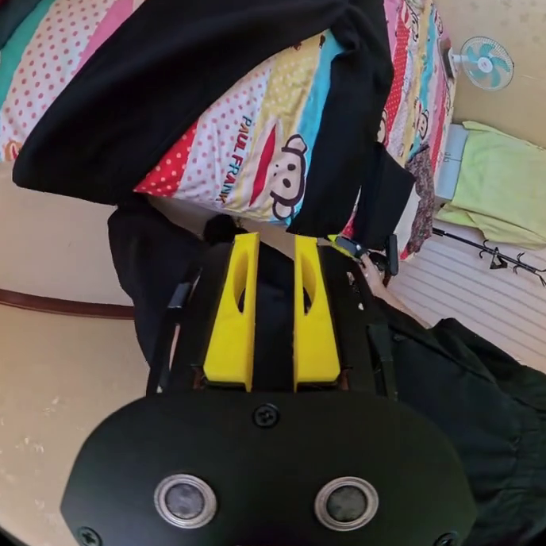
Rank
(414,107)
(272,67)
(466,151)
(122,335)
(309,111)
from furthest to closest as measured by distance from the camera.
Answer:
(466,151) > (122,335) > (414,107) > (309,111) > (272,67)

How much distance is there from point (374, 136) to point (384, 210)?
25.2 centimetres

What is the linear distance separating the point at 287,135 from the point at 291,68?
0.151 meters

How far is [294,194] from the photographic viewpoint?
47.7 centimetres

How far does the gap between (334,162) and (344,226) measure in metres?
0.195

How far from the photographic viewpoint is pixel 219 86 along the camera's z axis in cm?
27.6

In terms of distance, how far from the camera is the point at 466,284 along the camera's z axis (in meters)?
1.858

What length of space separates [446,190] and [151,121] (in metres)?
2.375

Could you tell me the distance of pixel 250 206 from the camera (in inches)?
17.53

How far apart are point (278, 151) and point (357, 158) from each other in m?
0.251

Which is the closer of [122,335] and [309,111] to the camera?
[309,111]

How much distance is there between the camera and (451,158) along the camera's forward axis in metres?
1.554

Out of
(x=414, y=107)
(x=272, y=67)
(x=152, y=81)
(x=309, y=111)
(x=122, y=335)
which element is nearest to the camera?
(x=152, y=81)

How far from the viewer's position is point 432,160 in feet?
3.054

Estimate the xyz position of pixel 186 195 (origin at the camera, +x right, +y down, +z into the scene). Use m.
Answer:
(-0.157, -0.136, 0.368)

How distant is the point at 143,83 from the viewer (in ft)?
0.673

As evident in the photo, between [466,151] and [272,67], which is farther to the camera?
[466,151]

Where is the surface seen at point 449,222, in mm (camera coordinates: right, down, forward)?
(1837, -463, 1838)

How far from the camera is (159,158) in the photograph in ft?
0.955

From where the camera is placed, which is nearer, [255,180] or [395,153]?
[255,180]

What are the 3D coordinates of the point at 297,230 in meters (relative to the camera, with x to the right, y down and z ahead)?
(0.061, -0.104, 0.537)

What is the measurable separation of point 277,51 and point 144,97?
26.9 cm

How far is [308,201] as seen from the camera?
503mm
